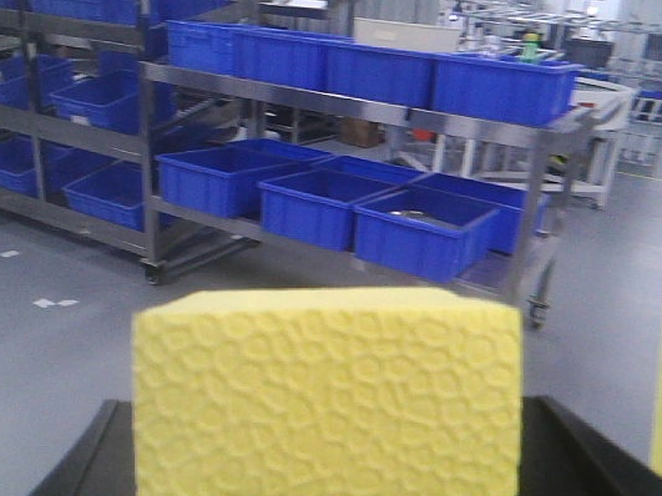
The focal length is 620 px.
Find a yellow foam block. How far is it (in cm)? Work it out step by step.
Location: (328, 355)
Edges: (134, 439), (520, 439)
Size in the image = 520 - 134 = 386 px
Real size ≈ 5.3 cm
Distance from the camera = focal length × real size / size in the image = 620 × 5.3 / 386 = 8.5 cm
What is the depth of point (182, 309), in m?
0.081
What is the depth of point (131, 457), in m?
0.093
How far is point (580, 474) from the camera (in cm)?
8.6
